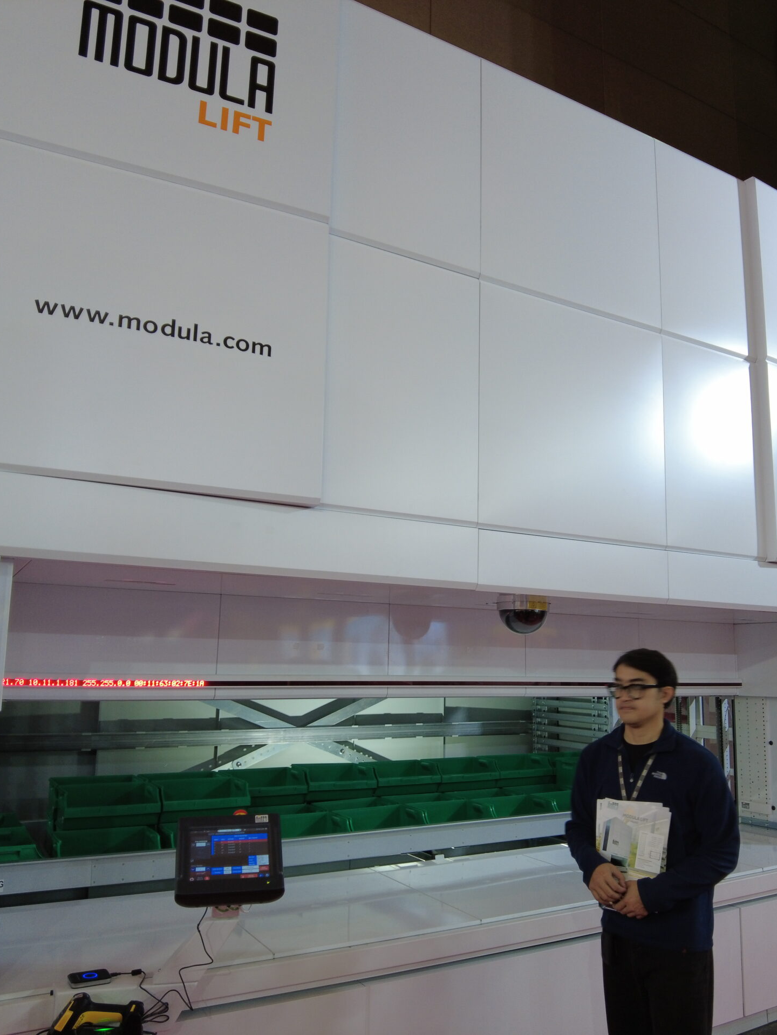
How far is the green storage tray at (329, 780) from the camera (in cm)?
435.5
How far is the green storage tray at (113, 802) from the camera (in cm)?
357.2
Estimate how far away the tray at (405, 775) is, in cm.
455.4
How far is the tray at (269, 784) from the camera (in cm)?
415.6
